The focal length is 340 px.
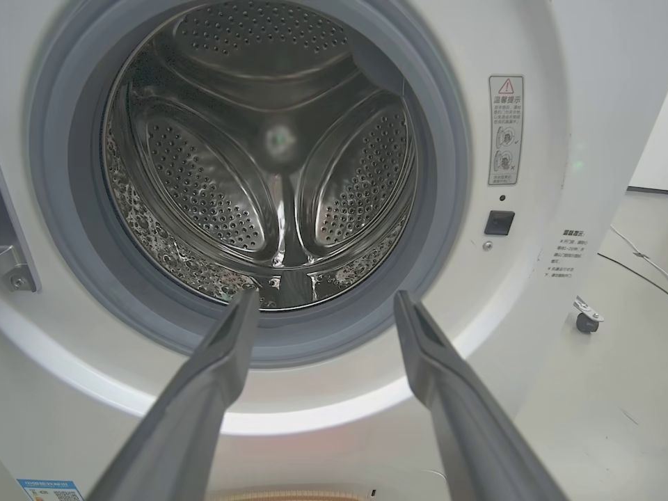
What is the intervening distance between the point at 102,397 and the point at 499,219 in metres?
0.406

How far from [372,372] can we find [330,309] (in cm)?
8.5

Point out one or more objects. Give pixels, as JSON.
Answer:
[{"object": "steel drum", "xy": [277, 180]}]

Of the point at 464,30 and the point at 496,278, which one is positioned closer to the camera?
the point at 464,30

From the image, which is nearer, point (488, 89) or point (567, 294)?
point (488, 89)

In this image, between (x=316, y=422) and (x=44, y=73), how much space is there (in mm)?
386

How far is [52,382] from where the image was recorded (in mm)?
321

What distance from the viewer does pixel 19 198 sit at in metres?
0.252

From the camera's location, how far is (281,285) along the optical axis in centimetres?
35.0

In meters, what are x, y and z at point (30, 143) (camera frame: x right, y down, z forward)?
(-0.216, -0.077, 0.236)

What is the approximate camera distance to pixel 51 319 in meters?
0.298

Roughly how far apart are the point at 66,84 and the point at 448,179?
0.280m

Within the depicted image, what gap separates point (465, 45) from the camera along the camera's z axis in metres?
0.231

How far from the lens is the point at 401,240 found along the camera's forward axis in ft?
1.022

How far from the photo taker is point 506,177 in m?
0.277

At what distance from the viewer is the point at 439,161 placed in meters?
0.264

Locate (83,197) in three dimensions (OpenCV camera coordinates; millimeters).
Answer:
(-206, -43, 276)
